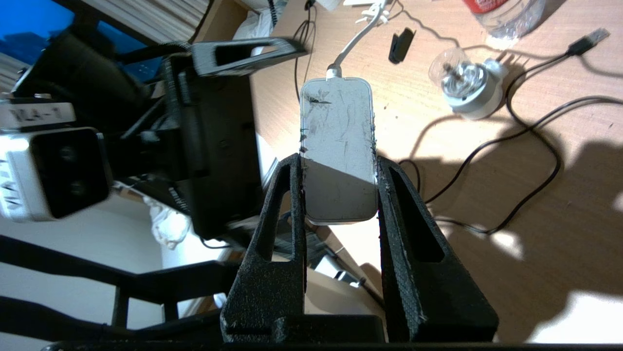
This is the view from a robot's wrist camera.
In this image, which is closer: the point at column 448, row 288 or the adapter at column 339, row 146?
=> point at column 448, row 288
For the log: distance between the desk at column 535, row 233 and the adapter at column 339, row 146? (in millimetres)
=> 286
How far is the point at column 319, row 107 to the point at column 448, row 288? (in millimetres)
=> 74
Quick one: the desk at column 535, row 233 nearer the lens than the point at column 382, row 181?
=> No
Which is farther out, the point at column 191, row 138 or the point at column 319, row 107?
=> point at column 191, row 138
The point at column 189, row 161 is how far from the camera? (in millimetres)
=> 194
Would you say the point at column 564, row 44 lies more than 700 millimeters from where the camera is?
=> No
